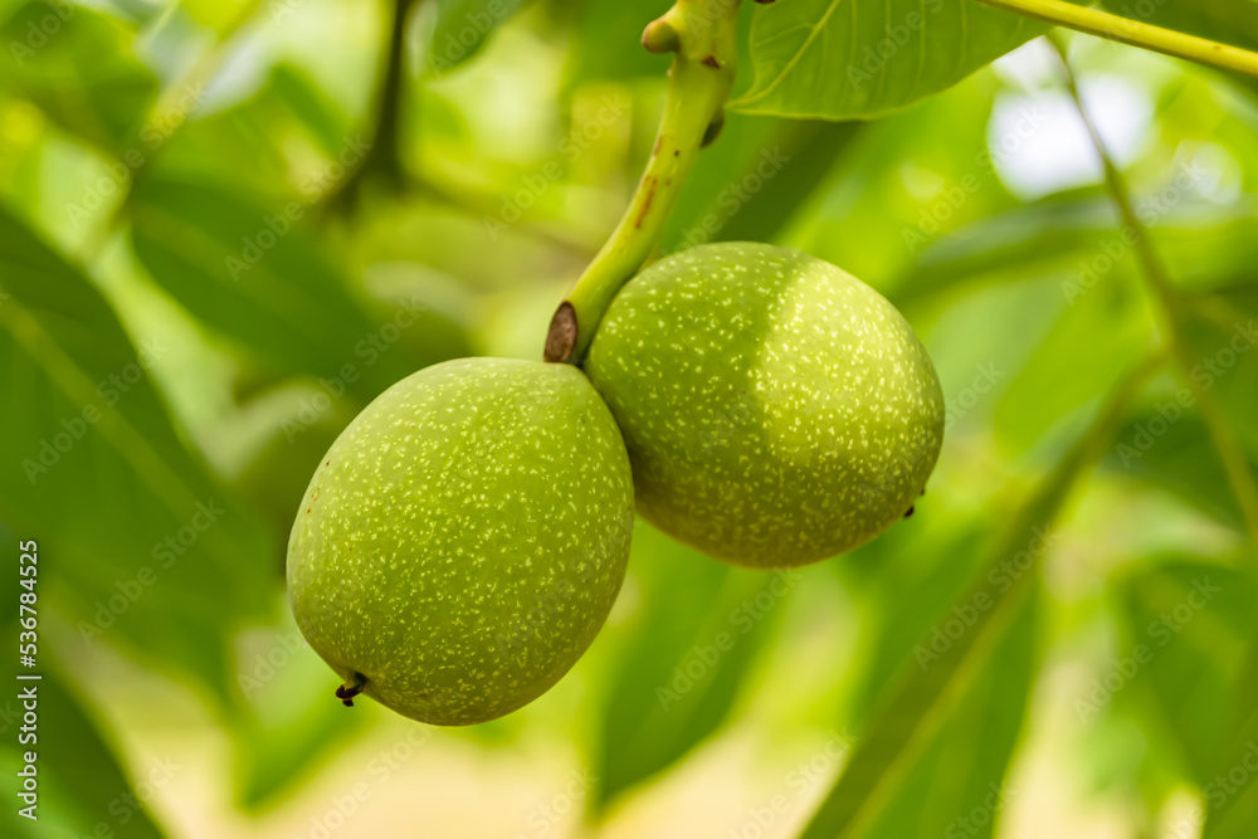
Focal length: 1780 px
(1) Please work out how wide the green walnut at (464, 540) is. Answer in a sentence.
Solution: For the green walnut at (464, 540), the width is 40 mm.
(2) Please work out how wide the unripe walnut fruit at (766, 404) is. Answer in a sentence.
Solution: For the unripe walnut fruit at (766, 404), the width is 41 mm.
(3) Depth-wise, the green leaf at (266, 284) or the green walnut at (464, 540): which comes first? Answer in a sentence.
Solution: In the comparison between the green leaf at (266, 284) and the green walnut at (464, 540), the closer to the camera is the green walnut.
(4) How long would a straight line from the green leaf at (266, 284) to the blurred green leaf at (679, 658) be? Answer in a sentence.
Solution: Going straight from the green leaf at (266, 284) to the blurred green leaf at (679, 658) covers 102 mm.
